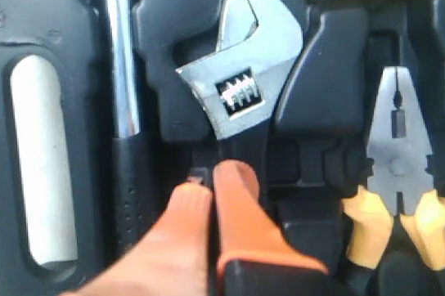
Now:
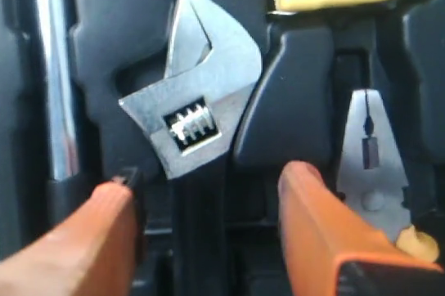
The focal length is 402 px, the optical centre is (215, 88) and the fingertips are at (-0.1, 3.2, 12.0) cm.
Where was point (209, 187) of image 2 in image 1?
[253, 148]
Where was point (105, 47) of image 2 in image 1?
[163, 22]
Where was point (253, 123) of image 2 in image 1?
[293, 93]
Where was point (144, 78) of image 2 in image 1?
[196, 51]
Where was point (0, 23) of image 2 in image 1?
out of view
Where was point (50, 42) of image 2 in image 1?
[116, 17]
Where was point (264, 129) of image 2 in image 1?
[303, 99]
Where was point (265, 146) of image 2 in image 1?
[303, 114]
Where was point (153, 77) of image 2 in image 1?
[205, 50]
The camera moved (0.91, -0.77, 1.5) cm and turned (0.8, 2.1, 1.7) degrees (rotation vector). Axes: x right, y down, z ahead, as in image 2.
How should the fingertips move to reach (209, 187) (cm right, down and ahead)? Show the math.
Same point in image 1: (253, 148)
Lens distortion: small
Corrected for the turn = (253, 148) rotated by (-0.8, -2.1, -1.7) degrees = (240, 153)
Disparity in y = 153 - 187 = -34 px
Pixels from centre = 153 - 88 = 65 px
Depth = (focal length * move down - pixels from centre * move ahead) / disparity = (402 * (-0.77) - 65 * 1.5) / (-34) = (-309.54 - 97.5) / (-34) = -407.04 / (-34) = 12.0 cm
Right of the camera = (x - centre x) * depth / focal length = (209 - 215) * 12.0 / 402 = -0.2 cm
Down from the camera = (y - centre y) * depth / focal length = (187 - 88) * 12.0 / 402 = 3.0 cm
From the fingertips = (right, down, depth) - fingertips = (-0.2, 3.0, 12.0) - (-0.1, 3.2, 12.0) = (-0.1, -0.2, 0.0) cm
Between the fingers? yes
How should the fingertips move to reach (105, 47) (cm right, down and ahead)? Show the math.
Same point in image 1: (163, 22)
Lens distortion: small
Corrected for the turn = (163, 22) rotated by (-0.8, -2.1, -1.7) degrees = (146, 29)
Disparity in x = 146 - 105 = 41 px
Pixels from centre = 146 - 215 = -69 px
Depth = (focal length * move right - pixels from centre * move ahead) / disparity = (402 * 0.91 - (-69) * 1.5) / 41 = (365.82 - (-103.5)) / 41 = 469.32 / 41 = 11.4 cm
Right of the camera = (x - centre x) * depth / focal length = (105 - 215) * 11.4 / 402 = -3.1 cm
Down from the camera = (y - centre y) * depth / focal length = (47 - 88) * 11.4 / 402 = -1.2 cm
From the fingertips = (right, down, depth) - fingertips = (-3.1, -1.2, 11.4) - (-0.1, 3.2, 12.0) = (-3.0, -4.4, -0.6) cm
Between the fingers? no
